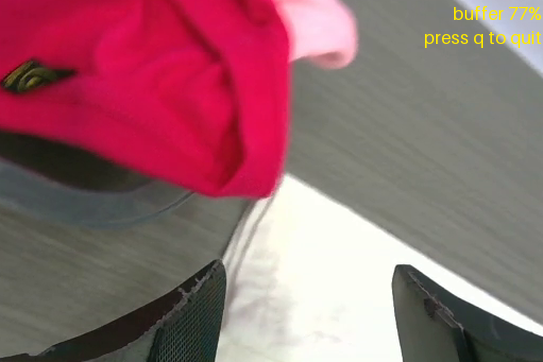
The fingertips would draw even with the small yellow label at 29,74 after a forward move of 2.1 inches.
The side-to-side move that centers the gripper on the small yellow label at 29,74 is 3.9 inches to the left.
